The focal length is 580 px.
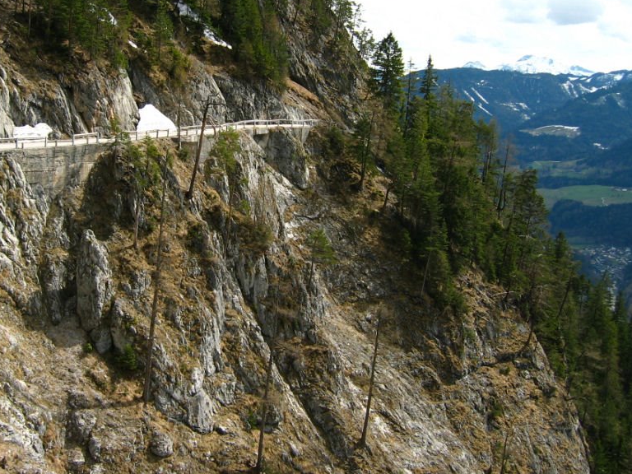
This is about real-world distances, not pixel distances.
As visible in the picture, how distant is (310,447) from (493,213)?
1543 inches

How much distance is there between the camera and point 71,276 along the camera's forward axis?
27.7 m

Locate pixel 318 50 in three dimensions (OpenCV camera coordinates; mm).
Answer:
(318, -22294, 69200)

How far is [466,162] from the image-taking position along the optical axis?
188ft

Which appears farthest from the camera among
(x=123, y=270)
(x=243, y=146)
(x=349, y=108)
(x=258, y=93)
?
(x=349, y=108)

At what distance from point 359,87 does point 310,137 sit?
62.8 ft

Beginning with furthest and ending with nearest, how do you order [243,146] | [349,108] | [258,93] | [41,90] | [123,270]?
1. [349,108]
2. [258,93]
3. [243,146]
4. [41,90]
5. [123,270]

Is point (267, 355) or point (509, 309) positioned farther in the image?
point (509, 309)

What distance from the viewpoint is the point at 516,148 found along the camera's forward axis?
68.3 metres

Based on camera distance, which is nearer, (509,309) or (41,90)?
(41,90)

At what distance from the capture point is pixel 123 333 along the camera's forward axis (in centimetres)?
2742

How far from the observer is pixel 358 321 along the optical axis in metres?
45.0

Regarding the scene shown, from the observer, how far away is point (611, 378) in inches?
2731

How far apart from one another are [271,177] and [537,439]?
31.3 m

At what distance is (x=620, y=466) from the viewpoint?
62.8 meters

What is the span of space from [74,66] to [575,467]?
52358 mm

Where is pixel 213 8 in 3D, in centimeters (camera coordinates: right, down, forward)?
(-1055, -2352, 5883)

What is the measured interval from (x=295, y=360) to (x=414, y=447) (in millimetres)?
10715

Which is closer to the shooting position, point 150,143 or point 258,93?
point 150,143

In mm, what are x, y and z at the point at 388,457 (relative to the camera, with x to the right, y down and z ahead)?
(4410, 13586, 36596)

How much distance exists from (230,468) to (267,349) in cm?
816

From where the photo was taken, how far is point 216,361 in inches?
1226

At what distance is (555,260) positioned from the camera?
67244mm
